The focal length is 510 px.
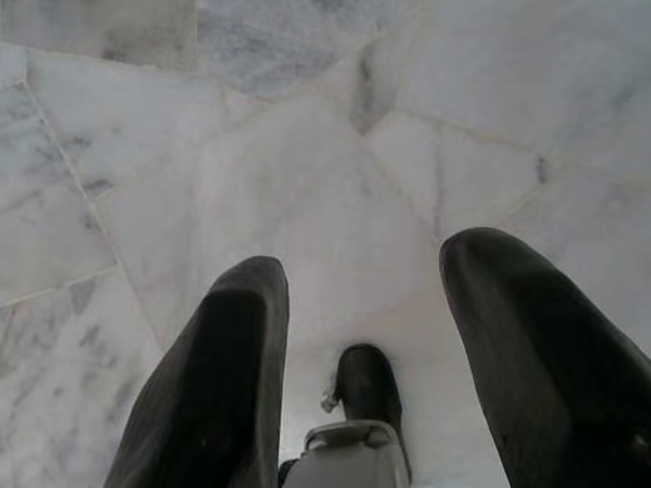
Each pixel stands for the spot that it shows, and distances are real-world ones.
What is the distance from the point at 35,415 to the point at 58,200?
317 millimetres

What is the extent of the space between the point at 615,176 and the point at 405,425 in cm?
40.4

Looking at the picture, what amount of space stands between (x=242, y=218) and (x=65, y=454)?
1.397 feet

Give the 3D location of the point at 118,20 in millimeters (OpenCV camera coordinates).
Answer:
(-302, -325, 718)

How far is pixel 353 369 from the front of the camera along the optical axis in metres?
0.642

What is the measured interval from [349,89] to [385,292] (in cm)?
27.3

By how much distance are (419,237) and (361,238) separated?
7.4 cm

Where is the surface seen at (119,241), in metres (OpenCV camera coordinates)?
(-0.294, -0.003, 0.706)

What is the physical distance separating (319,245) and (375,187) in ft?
0.349

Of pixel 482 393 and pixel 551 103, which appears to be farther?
pixel 551 103

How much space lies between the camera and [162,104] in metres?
0.705

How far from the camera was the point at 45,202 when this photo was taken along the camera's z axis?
2.378 feet

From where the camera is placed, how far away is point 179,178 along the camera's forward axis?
69.8cm

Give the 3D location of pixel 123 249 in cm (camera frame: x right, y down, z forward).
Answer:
(-28.8, 0.7, 70.5)

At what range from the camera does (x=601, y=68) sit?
63.2 cm

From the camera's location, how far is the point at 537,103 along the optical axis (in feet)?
2.099

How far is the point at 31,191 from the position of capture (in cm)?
72.8

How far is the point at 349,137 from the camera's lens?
0.669m

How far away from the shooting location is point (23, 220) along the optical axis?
2.392ft

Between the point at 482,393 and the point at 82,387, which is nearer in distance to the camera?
the point at 482,393
